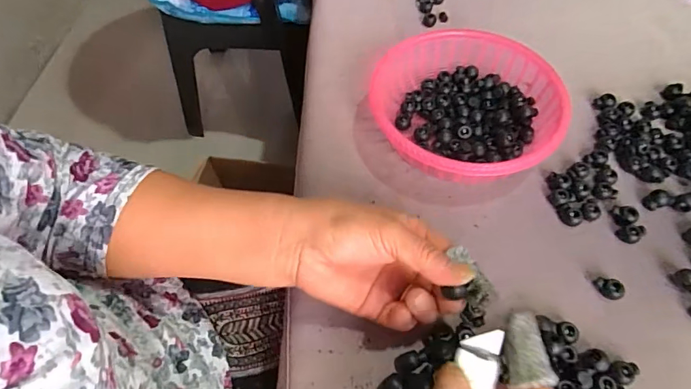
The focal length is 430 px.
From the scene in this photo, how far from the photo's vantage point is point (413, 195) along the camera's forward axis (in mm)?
390

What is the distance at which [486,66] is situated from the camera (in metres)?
0.443

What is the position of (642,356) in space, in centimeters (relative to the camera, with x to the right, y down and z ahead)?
(21.3, 11.6, 31.1)

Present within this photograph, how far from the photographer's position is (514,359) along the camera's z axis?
218 mm

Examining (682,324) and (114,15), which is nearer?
(682,324)

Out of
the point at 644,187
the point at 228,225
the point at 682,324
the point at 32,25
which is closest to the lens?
the point at 228,225

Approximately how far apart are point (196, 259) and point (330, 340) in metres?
0.112

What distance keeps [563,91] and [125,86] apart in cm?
131.3

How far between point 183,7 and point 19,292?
2.644ft

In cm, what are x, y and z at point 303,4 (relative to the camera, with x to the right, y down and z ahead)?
(-8.4, -37.7, 86.2)

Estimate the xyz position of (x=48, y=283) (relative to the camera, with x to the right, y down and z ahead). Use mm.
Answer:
(-153, 46, 224)

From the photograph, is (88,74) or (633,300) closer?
(633,300)

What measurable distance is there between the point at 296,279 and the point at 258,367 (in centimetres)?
18.5

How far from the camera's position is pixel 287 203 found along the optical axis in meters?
0.289

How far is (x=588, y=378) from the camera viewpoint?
291 millimetres

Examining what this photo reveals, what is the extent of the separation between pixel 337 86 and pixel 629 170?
29.0 centimetres

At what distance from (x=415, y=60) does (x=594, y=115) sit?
0.188m

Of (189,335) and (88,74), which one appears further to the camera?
(88,74)

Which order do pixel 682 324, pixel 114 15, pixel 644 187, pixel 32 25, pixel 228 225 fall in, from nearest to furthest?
1. pixel 228 225
2. pixel 682 324
3. pixel 644 187
4. pixel 32 25
5. pixel 114 15

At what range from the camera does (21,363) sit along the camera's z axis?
0.626ft

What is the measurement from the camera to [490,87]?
429 mm

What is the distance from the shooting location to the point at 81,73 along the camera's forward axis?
52.36 inches

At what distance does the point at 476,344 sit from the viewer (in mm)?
225
